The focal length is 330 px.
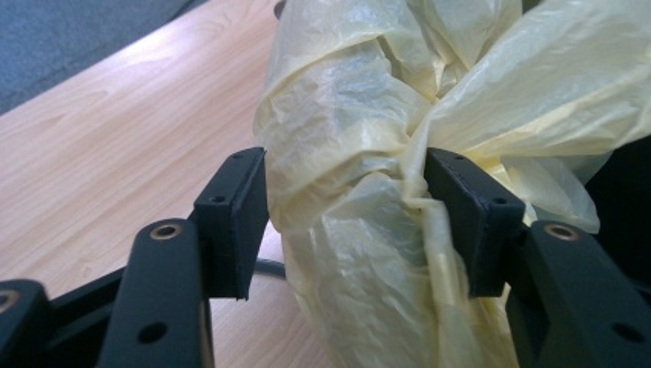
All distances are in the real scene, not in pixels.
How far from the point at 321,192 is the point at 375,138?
1.06 inches

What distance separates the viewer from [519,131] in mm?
126

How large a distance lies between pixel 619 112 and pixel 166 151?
0.377m

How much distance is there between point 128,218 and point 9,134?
16.3 centimetres

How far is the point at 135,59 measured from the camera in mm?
405

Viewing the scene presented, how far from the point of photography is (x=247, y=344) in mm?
311

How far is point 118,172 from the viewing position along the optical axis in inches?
13.93

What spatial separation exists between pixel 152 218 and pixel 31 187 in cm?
12.6

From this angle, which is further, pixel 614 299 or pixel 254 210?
pixel 254 210

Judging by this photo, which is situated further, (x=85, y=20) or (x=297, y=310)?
(x=85, y=20)

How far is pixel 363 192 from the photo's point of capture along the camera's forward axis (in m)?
0.102

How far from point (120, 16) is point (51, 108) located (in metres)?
1.061

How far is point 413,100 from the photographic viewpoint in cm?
13.9

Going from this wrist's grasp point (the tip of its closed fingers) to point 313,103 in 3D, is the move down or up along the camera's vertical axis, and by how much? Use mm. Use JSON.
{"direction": "up", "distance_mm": 28}

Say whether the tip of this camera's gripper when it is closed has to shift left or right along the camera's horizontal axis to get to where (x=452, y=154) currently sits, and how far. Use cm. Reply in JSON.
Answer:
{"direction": "right", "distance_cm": 3.5}

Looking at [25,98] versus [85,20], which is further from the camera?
[85,20]

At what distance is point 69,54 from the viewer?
1105 mm

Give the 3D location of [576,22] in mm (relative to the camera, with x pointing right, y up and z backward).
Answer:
(98, 63, -129)

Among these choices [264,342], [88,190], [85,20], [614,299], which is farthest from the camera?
[85,20]

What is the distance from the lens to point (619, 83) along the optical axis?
0.129 metres

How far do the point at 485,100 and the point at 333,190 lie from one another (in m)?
0.066

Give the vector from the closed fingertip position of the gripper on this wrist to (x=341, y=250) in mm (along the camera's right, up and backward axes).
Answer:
(0, -25, 8)

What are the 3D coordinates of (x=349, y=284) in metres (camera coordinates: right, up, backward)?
(0.007, -0.030, -0.098)

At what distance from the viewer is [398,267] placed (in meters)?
0.096

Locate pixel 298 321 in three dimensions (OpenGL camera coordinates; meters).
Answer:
(-0.026, -0.133, -0.323)

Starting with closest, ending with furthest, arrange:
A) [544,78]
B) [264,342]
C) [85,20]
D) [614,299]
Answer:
[614,299] → [544,78] → [264,342] → [85,20]

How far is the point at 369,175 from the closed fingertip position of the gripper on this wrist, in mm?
10
